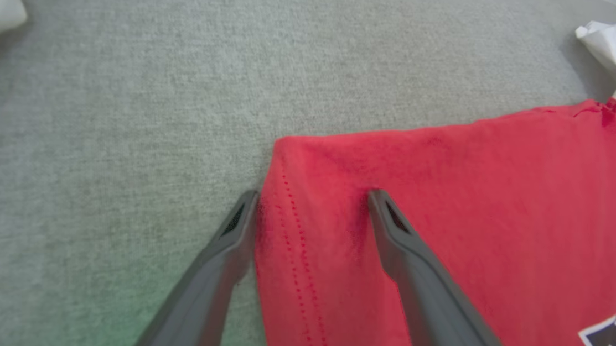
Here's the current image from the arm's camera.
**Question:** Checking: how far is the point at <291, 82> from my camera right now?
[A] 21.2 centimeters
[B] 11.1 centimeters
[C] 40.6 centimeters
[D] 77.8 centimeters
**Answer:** [B] 11.1 centimeters

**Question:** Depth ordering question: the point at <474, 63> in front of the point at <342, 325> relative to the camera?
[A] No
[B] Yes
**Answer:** [A] No

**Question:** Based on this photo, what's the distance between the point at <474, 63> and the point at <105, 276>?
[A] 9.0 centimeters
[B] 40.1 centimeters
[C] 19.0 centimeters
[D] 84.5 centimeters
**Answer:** [C] 19.0 centimeters

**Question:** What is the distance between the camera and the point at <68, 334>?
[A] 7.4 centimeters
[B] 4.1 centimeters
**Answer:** [A] 7.4 centimeters

